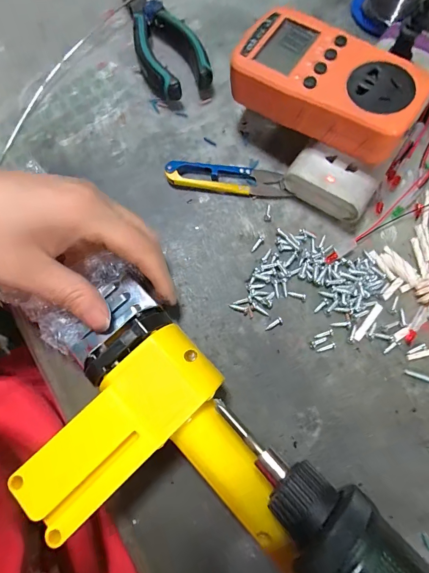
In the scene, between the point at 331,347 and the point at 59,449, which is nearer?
the point at 59,449

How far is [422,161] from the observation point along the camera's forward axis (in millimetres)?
257

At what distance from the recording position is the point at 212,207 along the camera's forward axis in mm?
256

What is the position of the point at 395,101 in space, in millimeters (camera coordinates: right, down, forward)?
(115, -117, 198)

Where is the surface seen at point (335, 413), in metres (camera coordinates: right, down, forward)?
(0.083, 0.087, 0.217)

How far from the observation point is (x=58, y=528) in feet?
0.524

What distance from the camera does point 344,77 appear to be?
20.6 cm

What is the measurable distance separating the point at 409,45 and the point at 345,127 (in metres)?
0.103

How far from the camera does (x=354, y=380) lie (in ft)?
0.726

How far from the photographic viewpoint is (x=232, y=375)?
8.86 inches

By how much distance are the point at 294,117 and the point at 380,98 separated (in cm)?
5.4

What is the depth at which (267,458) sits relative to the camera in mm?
155

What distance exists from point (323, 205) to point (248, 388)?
14.7 cm

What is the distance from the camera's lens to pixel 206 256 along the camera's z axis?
24.6 centimetres

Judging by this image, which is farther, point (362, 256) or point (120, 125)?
point (120, 125)

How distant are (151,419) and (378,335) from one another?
0.540 feet

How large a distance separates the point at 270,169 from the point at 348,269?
103mm

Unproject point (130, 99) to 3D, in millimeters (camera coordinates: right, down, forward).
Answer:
(-73, -163, 280)

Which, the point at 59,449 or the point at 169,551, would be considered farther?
the point at 169,551

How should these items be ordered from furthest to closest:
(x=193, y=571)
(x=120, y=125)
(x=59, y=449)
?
(x=120, y=125) > (x=193, y=571) > (x=59, y=449)

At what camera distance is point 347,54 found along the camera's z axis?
8.30 inches

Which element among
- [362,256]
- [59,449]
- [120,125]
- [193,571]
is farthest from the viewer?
[120,125]
